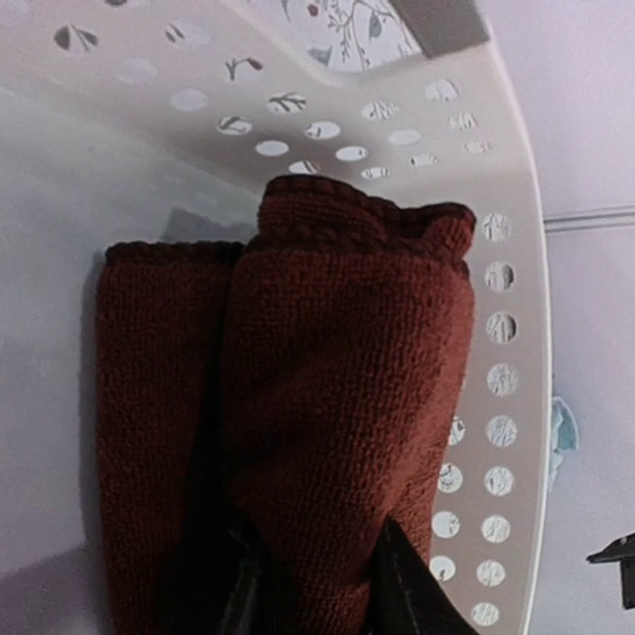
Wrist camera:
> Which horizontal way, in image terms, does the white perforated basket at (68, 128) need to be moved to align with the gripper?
right
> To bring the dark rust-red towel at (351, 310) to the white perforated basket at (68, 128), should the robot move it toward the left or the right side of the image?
left
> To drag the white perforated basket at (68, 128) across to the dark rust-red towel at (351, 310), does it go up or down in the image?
down
